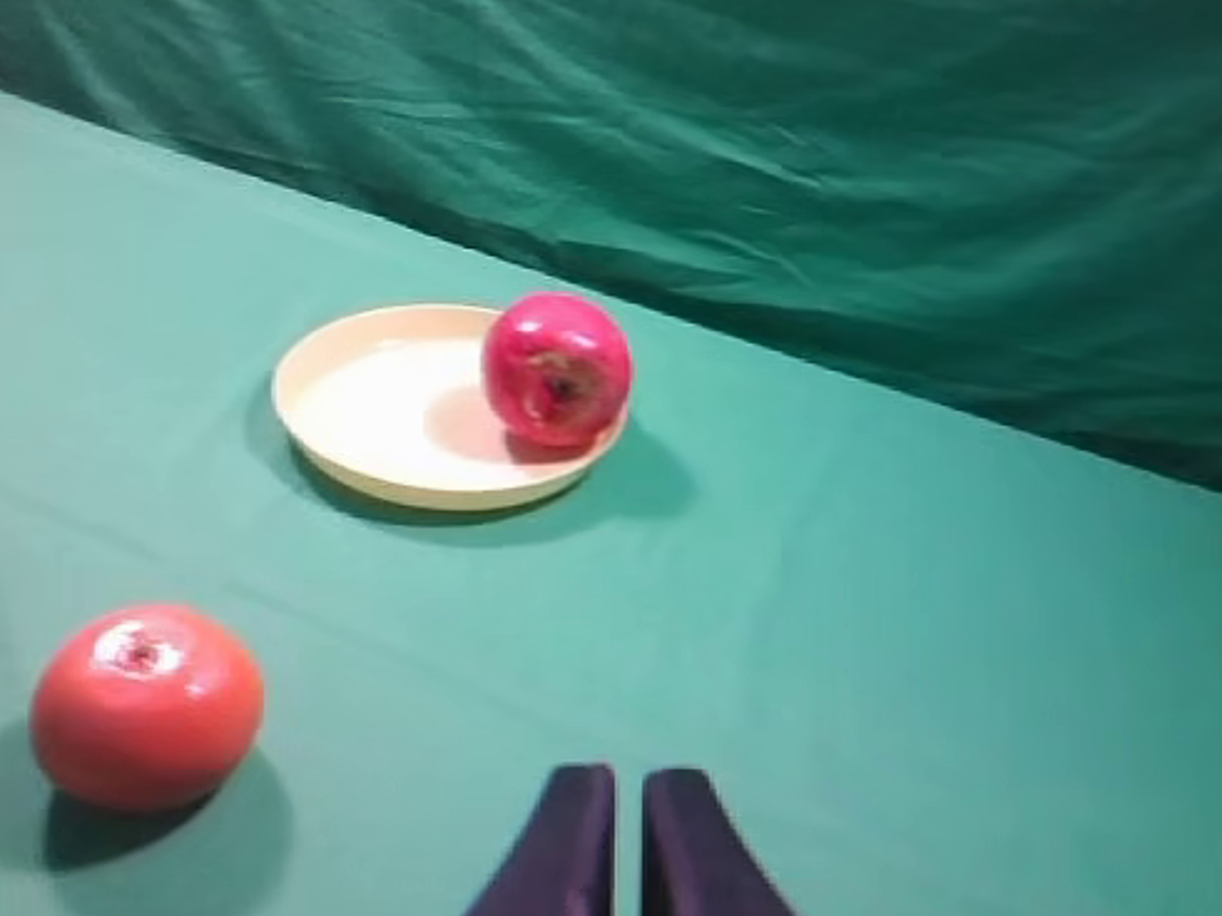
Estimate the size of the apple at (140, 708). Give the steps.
True size: about 7.3 cm
Edge pixels: (31, 708), (262, 708)
Size in pixels = 262 - 31 = 231 px
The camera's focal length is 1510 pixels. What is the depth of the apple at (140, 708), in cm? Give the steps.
Distance from the camera = focal length * true size / size in pixels = 1510 * 7.3 / 231 = 47.7 cm
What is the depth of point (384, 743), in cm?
55.9
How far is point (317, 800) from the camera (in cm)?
53.2
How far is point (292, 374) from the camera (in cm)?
74.8
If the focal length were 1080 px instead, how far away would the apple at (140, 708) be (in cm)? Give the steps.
Distance from the camera = focal length * true size / size in pixels = 1080 * 7.3 / 231 = 34.1 cm
